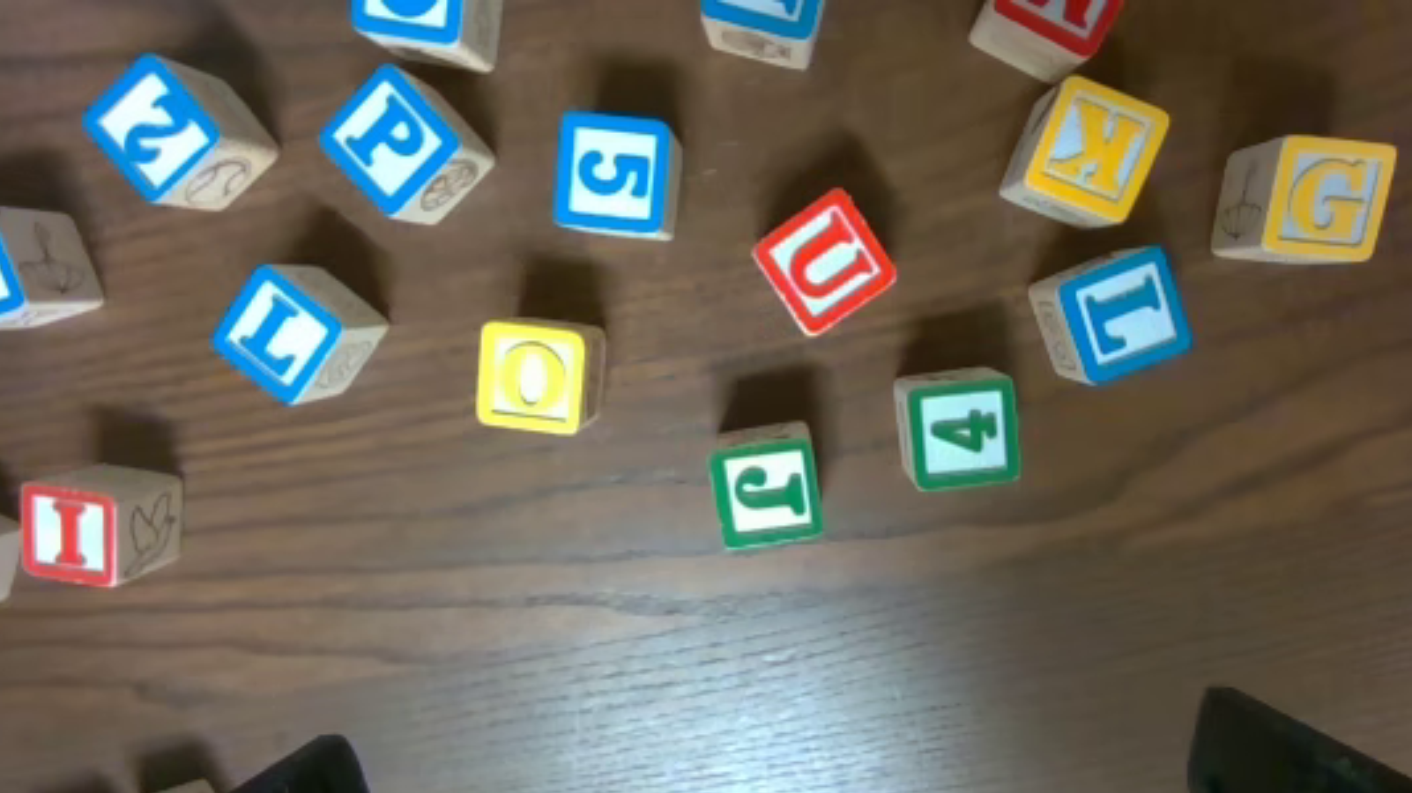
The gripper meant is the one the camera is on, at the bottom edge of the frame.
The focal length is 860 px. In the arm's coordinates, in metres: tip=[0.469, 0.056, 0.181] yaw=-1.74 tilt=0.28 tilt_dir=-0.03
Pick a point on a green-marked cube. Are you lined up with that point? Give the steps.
Green-marked cube: at (762, 458)
Where the gripper would land: (774, 509)
Error right in the picture ≈ -0.004 m
Error up in the picture ≈ 0.015 m
Picture right, in the arm's axes = (cos(yaw), sin(yaw)) = (cos(-1.74), sin(-1.74)) = (-0.168, -0.986)
Picture up, in the arm's axes = (-sin(yaw), cos(yaw)) = (0.986, -0.168)
Move = error right · picture right + error up · picture up = -0.004 · (-0.168, -0.986) + 0.015 · (0.986, -0.168) = (0.015, 0.001) m
Target = tip + move = (0.469, 0.056) + (0.015, 0.001) = (0.484, 0.057) m
Distance to move = √(0.015² + 0.001²) = 0.015 m
Lined up (within 0.02 m)? 0.015 < 0.02, so yes
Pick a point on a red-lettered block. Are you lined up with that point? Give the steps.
Red-lettered block: at (826, 265)
Where the gripper would land: (774, 509)
Error right in the picture ≈ 0.014 m
Error up in the picture ≈ 0.068 m
Picture right, in the arm's axes = (cos(yaw), sin(yaw)) = (cos(-1.74), sin(-1.74)) = (-0.168, -0.986)
Picture up, in the arm's axes = (-sin(yaw), cos(yaw)) = (0.986, -0.168)
Move = error right · picture right + error up · picture up = 0.014 · (-0.168, -0.986) + 0.068 · (0.986, -0.168) = (0.065, -0.025) m
Target = tip + move = (0.469, 0.056) + (0.065, -0.025) = (0.534, 0.031) m
Distance to move = √(0.065² + (-0.025)²) = 0.070 m
Lined up (within 0.02 m)? 0.070 ≥ 0.02, so no
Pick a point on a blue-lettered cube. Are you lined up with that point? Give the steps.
Blue-lettered cube: at (403, 144)
Where the gripper would land: (774, 509)
Error right in the picture ≈ -0.103 m
Error up in the picture ≈ 0.101 m
Picture right, in the arm's axes = (cos(yaw), sin(yaw)) = (cos(-1.74), sin(-1.74)) = (-0.168, -0.986)
Picture up, in the arm's axes = (-sin(yaw), cos(yaw)) = (0.986, -0.168)
Move = error right · picture right + error up · picture up = -0.103 · (-0.168, -0.986) + 0.101 · (0.986, -0.168) = (0.117, 0.085) m
Target = tip + move = (0.469, 0.056) + (0.117, 0.085) = (0.586, 0.141) m
Distance to move = √(0.117² + 0.085²) = 0.145 m
Lined up (within 0.02 m)? 0.145 ≥ 0.02, so no
